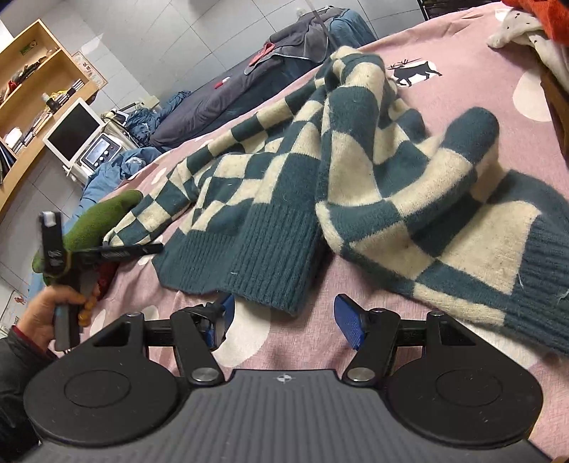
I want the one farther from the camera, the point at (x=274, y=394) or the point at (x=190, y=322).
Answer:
Of the two, the point at (x=274, y=394) and the point at (x=190, y=322), the farther is the point at (x=190, y=322).
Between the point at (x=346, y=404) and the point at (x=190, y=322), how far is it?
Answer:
The straight-line distance between the point at (x=190, y=322) and the point at (x=346, y=404) is 59 mm.
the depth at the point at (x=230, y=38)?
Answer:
The camera's distance to the point at (x=230, y=38) comes out to 1398 mm.
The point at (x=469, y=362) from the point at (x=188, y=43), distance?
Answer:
As the crow flies, the point at (x=469, y=362) to the point at (x=188, y=43) is 2231 mm.
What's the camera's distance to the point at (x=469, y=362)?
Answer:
Measured from the camera, the point at (x=469, y=362) is 53 mm away.
